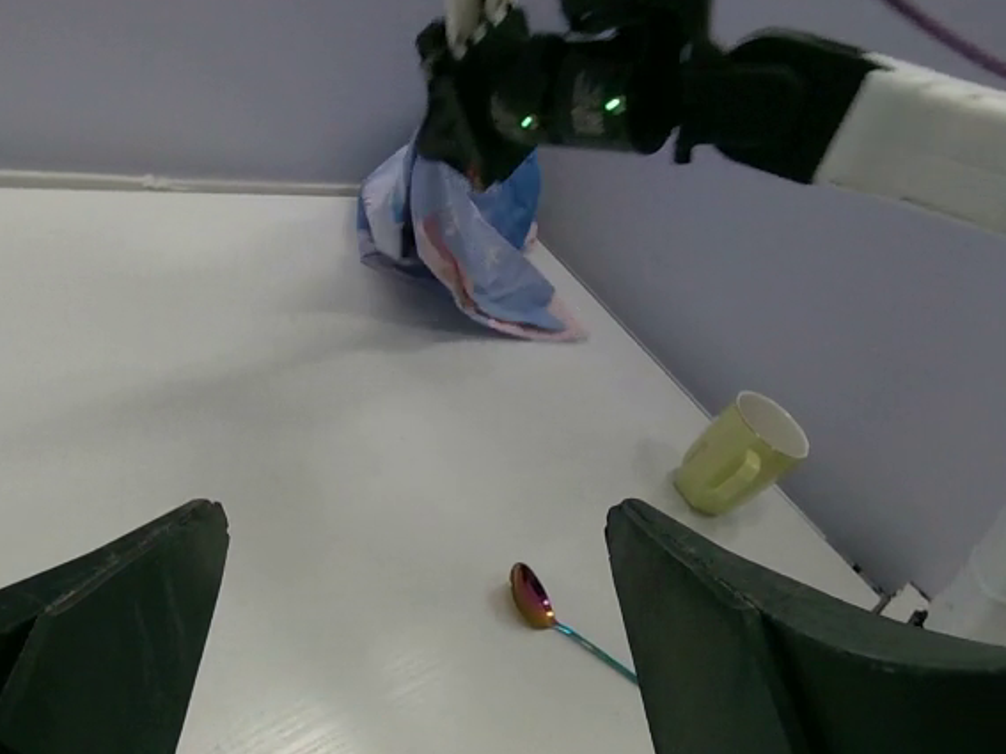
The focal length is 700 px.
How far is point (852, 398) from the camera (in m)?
0.77
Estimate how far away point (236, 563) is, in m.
0.44
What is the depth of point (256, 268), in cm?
65.1
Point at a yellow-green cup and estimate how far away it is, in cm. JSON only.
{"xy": [738, 453], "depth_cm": 63.5}
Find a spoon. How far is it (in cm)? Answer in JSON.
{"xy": [531, 600], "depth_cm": 50.7}
